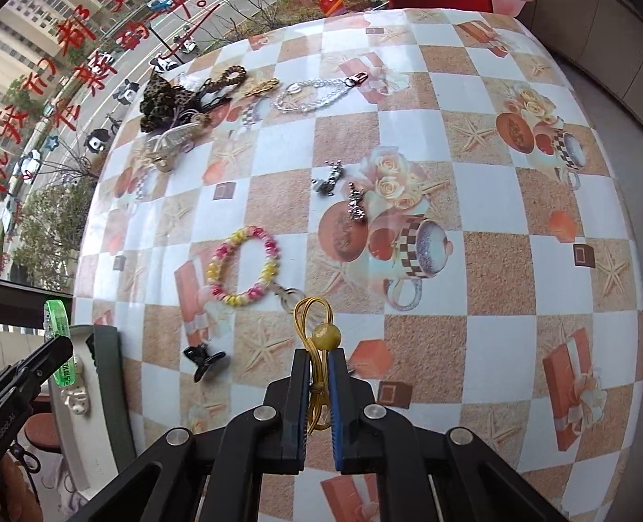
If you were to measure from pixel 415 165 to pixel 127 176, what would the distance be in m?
0.39

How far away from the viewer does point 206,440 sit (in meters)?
0.06

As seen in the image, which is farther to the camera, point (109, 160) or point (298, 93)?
point (109, 160)

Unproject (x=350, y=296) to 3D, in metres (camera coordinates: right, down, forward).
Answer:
(0.022, 0.027, 0.216)

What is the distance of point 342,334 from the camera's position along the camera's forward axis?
0.21 metres

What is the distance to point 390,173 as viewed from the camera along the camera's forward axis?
234 mm

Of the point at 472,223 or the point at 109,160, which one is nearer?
the point at 472,223

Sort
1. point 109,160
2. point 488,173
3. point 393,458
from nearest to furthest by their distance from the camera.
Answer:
point 393,458 → point 488,173 → point 109,160

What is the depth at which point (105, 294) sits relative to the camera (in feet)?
0.97

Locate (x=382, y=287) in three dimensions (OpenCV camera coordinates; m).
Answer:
(0.047, 0.019, 0.211)

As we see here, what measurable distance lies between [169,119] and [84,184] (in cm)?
361.6

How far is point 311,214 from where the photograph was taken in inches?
9.55

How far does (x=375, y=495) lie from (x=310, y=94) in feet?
1.31

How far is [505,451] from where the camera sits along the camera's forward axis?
14.8 cm

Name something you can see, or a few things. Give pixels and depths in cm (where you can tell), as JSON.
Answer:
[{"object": "beaded bracelet", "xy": [244, 272]}, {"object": "yellow bead cord", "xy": [318, 336]}, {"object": "checkered tablecloth", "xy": [484, 272], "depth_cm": 19.2}]

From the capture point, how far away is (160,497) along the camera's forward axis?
0.111 feet

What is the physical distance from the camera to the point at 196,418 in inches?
8.78

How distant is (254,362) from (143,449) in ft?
0.67
